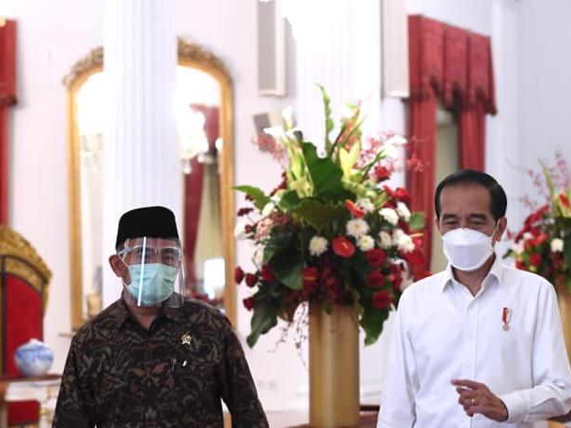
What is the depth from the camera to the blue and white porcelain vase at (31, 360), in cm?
991.4
